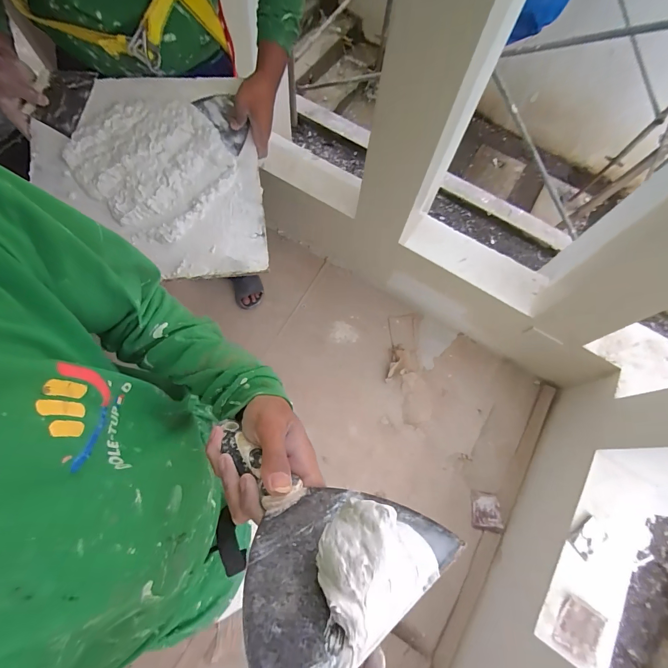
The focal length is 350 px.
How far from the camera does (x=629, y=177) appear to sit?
2.016 meters

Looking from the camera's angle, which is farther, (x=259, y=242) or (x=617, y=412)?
(x=617, y=412)

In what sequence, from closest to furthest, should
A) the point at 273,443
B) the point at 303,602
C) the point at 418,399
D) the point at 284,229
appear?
1. the point at 303,602
2. the point at 273,443
3. the point at 418,399
4. the point at 284,229

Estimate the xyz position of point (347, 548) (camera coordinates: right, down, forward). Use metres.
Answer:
(0.007, 0.116, 0.189)

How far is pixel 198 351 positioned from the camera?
37.0cm

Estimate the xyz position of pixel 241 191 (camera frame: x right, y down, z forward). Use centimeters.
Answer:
(-18.0, -27.9, 67.8)

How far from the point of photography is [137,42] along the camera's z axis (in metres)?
0.589

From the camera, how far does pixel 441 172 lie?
128.0 centimetres

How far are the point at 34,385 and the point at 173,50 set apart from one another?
765mm

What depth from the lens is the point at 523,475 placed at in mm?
1371

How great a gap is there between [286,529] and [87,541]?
146 mm

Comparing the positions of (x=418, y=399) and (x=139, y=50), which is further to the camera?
(x=418, y=399)

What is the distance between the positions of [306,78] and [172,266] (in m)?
2.339

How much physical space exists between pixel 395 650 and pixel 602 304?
4.426 feet

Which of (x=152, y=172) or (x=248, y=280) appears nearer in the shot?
(x=152, y=172)

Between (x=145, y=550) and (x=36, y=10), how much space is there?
865 millimetres

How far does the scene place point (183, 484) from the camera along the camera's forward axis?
1.162 ft

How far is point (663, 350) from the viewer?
1.216 meters

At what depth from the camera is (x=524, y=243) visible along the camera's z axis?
1860 mm

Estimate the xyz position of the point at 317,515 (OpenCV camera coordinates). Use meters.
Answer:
(-0.011, 0.127, 0.243)

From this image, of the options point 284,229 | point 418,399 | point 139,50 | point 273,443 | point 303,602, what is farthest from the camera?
point 284,229

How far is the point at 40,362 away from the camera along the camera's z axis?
0.227m

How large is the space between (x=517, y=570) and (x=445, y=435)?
0.497m
